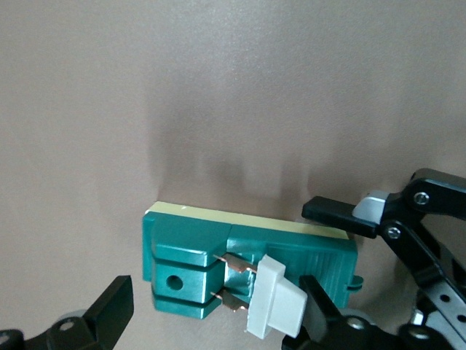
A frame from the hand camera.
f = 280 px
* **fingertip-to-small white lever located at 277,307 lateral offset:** Right by 30 mm
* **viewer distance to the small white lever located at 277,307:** 130 mm
